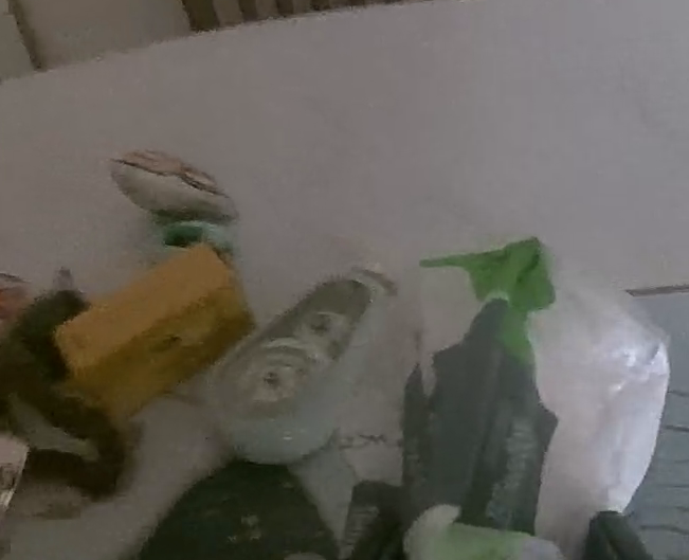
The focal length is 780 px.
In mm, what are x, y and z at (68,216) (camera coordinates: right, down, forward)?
(-146, -34, 395)

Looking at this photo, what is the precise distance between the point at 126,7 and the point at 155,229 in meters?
0.960

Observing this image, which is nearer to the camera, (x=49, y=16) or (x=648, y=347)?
(x=648, y=347)

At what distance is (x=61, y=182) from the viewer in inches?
16.67

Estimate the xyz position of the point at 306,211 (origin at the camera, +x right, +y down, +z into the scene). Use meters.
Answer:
(-0.017, -0.030, 0.349)

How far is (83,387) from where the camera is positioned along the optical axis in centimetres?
26.4

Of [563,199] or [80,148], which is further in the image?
[80,148]

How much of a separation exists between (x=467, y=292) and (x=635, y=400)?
37 mm

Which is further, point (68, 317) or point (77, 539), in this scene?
point (68, 317)

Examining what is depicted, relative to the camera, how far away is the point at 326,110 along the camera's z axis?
41.0 cm

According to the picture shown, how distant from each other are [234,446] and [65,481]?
0.068m

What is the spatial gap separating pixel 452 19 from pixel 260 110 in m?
0.134

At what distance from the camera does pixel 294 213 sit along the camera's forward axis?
1.150 feet

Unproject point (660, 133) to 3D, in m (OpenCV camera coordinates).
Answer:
(0.143, -0.070, 0.339)

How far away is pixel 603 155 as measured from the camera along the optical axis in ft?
1.100

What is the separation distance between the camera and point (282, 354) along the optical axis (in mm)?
268

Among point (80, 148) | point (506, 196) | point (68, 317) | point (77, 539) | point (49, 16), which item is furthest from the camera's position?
point (49, 16)

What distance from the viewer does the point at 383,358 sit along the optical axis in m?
0.275

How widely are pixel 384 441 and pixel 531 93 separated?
0.702 feet

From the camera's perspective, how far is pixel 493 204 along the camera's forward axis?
324mm

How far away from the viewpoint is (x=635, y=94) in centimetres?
36.7

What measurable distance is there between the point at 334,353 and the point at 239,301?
4.5 cm

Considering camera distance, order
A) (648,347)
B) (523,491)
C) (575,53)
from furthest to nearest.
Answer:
(575,53) > (648,347) > (523,491)
